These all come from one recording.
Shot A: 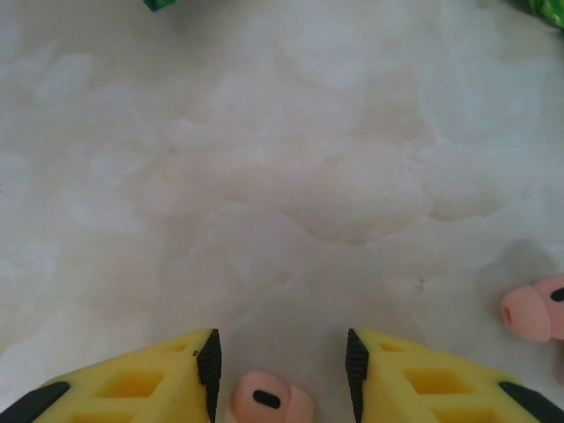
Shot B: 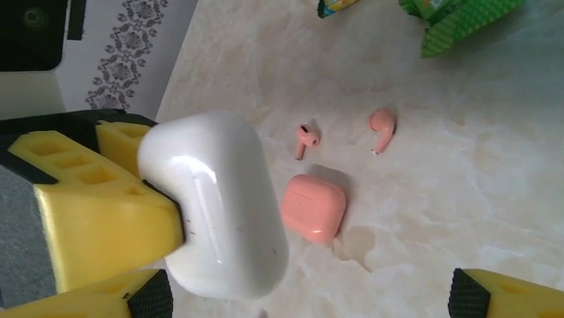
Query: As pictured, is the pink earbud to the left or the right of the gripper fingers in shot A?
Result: Right.
